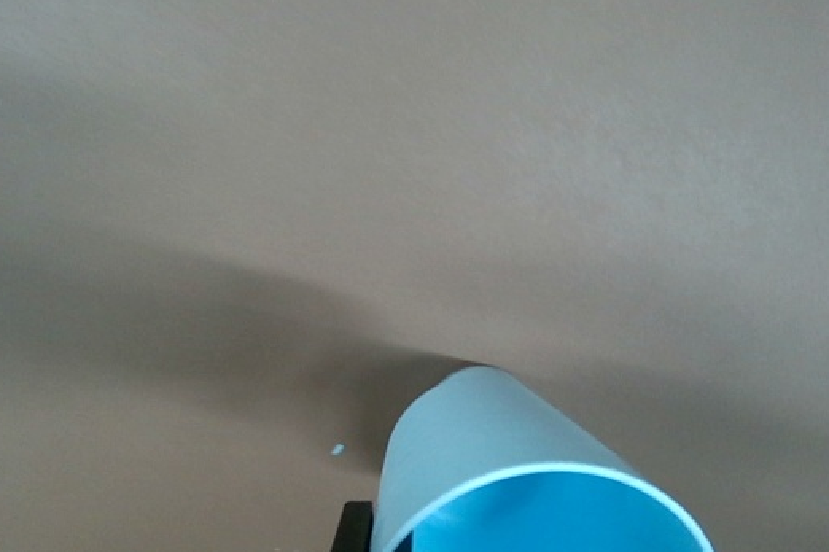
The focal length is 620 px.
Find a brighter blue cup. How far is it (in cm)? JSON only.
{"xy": [548, 538], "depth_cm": 19.6}
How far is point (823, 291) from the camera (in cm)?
34.6
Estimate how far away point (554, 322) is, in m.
0.333
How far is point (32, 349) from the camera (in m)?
0.308
